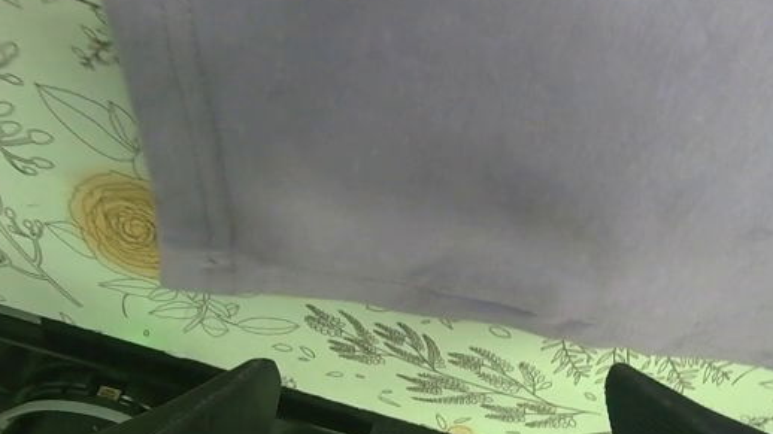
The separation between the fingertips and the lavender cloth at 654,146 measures 3.1 inches.
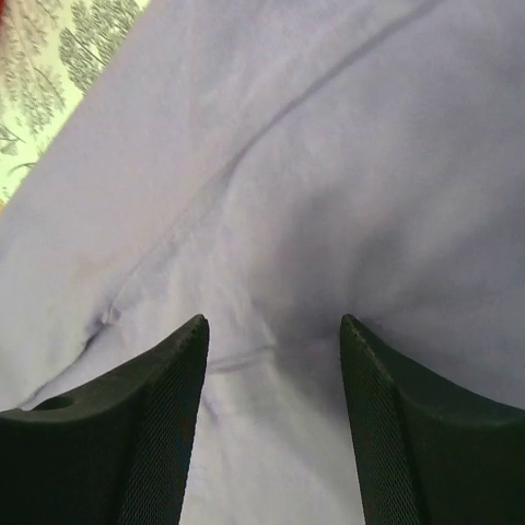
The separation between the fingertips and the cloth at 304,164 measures 2.3 inches.
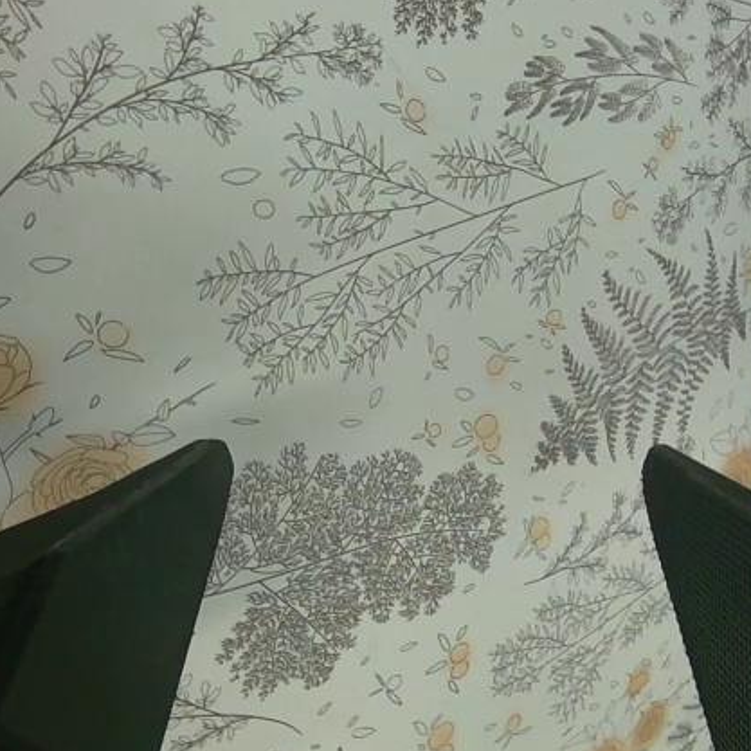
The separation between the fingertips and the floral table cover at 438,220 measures 4.6 inches.
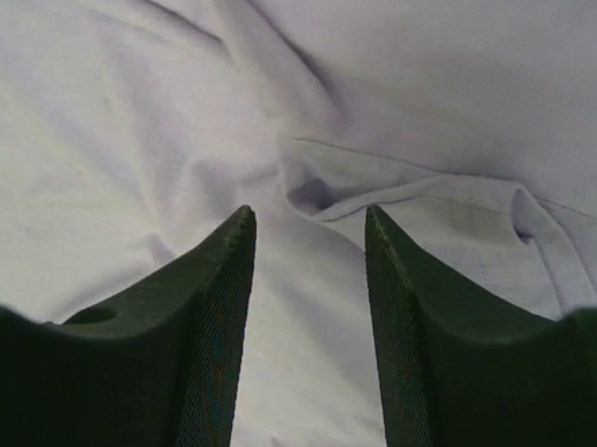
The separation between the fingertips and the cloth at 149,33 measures 4.1 inches.
